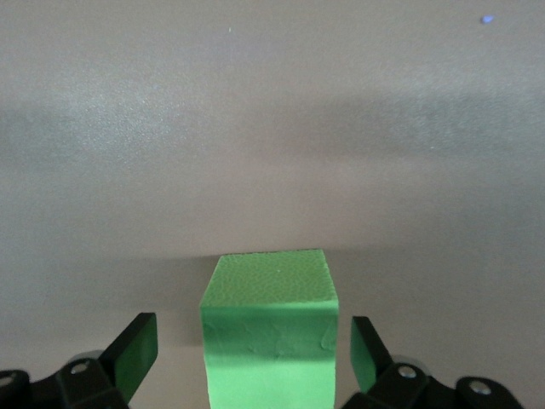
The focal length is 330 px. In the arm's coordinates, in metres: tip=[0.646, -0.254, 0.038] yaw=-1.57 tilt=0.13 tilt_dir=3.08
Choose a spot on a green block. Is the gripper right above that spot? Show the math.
Green block: at (269, 304)
Spot straight below the gripper: (254, 333)
Error right in the image: about 0.009 m
Error up in the image: about 0.024 m
Image right, in the arm's axes = (cos(yaw), sin(yaw)) = (cos(-1.57), sin(-1.57)) = (0.001, -1.000)
Image up, in the arm's axes = (-sin(yaw), cos(yaw)) = (1.000, 0.001)
Move = error right * image right + error up * image up = 0.009 * (0.001, -1.000) + 0.024 * (1.000, 0.001) = (0.024, -0.009) m
Goal = tip + move = (0.646, -0.254) + (0.024, -0.009) = (0.670, -0.263) m
Distance to move = sqrt(0.024^2 + (-0.009)^2) = 0.026 m
Lined up (within 0.02 m)? 0.026 >= 0.02, so no
